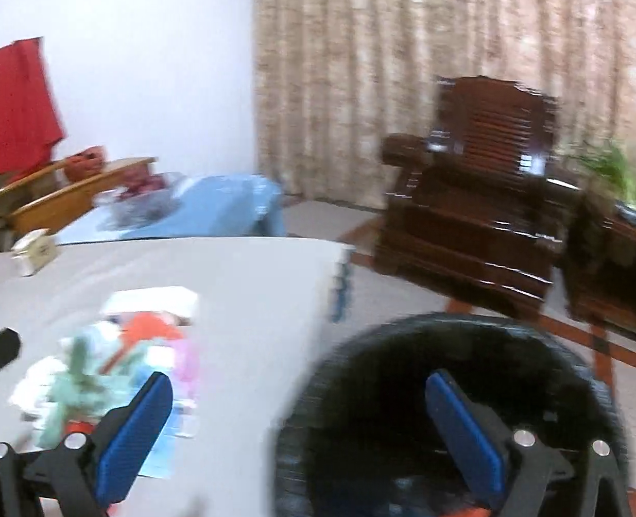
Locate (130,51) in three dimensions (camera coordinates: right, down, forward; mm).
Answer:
(-1146, -1351, 1425)

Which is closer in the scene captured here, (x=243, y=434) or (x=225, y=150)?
(x=243, y=434)

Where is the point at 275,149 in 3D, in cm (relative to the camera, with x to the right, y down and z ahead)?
(-34.6, -92.7, 255.5)

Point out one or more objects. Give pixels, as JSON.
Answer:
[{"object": "black bin", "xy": [393, 429]}]

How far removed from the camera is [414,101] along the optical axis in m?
1.813

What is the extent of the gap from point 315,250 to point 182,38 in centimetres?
214.8

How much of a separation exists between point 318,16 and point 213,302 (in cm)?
236.2

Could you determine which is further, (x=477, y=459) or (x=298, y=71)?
(x=298, y=71)

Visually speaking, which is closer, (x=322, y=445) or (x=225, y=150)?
(x=322, y=445)

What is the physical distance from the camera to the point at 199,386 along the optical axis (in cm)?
29.2

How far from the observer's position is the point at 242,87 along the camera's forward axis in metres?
2.303

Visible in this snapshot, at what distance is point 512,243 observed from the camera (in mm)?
1046

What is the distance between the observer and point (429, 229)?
1.241 m

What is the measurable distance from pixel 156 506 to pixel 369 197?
228.1 centimetres

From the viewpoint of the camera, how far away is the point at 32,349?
31.2cm

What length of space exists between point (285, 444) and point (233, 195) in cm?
81.0

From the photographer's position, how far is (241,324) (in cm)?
38.4

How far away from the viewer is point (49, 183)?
1135 millimetres
